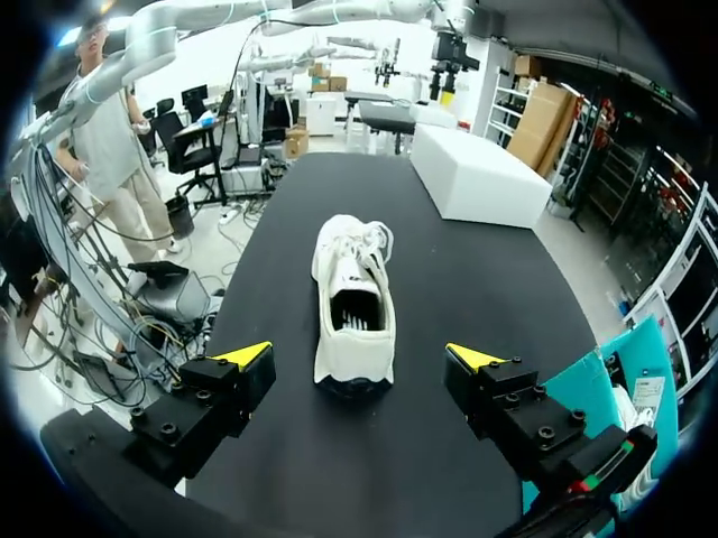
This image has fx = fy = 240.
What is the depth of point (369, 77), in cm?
311.9
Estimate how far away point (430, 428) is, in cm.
21.7
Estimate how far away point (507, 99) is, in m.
3.18
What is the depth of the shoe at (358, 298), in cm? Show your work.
Actual size ≈ 7.4 cm
Edges: (318, 300), (390, 298)
Apparent size = √((390 - 318)² + (300 - 298)²) = 72 px
Depth = focal length × actual size / apparent size = 240 × 7.4 / 72 = 24.7 cm
